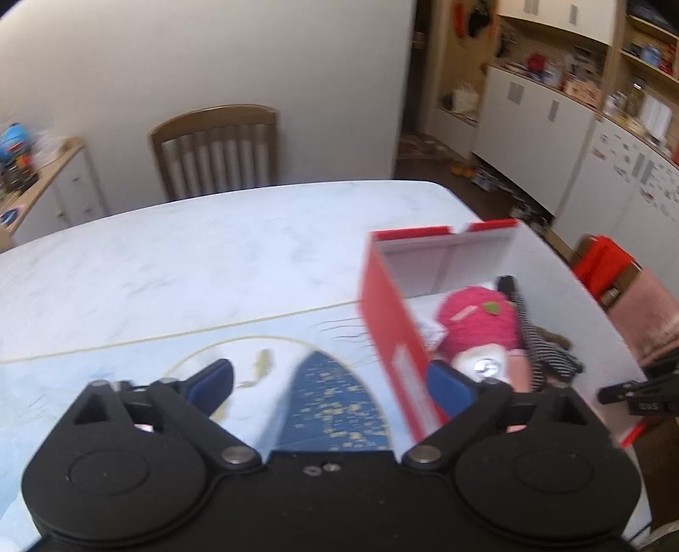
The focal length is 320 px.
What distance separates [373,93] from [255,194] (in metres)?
0.857

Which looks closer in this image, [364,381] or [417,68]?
[364,381]

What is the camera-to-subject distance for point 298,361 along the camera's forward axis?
1.016 ft

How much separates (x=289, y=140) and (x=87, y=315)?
1002mm

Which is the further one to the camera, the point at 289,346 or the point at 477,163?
the point at 477,163

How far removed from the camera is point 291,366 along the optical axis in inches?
12.02

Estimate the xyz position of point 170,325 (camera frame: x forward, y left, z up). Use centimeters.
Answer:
(32.8, 18.9, -4.1)

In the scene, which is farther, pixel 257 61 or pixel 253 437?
pixel 257 61

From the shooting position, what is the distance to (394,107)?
1123 mm

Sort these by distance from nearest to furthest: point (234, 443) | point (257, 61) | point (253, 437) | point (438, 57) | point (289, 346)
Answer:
point (234, 443), point (253, 437), point (289, 346), point (257, 61), point (438, 57)

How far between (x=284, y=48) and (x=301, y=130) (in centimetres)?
33.7

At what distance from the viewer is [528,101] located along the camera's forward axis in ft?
5.109

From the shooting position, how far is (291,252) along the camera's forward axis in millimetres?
421

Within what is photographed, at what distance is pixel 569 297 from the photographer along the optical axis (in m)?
0.272

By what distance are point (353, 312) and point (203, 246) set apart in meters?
0.235

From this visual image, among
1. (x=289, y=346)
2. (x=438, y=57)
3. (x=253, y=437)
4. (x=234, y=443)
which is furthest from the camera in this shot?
(x=438, y=57)

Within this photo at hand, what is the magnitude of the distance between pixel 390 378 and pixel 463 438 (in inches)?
9.05

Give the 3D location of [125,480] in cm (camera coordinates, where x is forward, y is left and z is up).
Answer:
(4.3, 4.0, -3.7)

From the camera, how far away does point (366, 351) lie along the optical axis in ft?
1.052

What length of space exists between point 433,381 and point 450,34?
3.151m

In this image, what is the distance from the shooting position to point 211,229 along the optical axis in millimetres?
451

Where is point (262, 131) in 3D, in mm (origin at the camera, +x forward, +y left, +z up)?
(992, 255, 554)

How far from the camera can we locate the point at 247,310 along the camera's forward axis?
350mm
